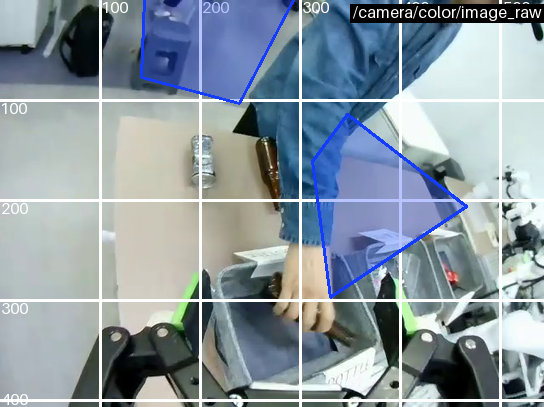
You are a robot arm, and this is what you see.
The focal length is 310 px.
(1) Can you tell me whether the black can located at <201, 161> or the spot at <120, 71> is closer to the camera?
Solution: The black can located at <201, 161>.
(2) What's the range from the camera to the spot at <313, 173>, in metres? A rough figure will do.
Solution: ~0.47 m.
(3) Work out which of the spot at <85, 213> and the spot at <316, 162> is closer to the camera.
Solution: The spot at <316, 162>.
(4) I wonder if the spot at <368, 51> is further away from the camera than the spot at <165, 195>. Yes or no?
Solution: No.
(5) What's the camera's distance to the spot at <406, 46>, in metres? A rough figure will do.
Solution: ~0.55 m.
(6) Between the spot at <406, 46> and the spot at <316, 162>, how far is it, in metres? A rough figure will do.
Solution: ~0.37 m.
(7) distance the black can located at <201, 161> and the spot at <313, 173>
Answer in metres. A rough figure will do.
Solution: ~0.27 m.
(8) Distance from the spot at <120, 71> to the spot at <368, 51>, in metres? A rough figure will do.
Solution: ~1.82 m.
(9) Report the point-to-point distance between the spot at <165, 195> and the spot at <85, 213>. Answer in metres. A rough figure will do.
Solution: ~0.86 m.
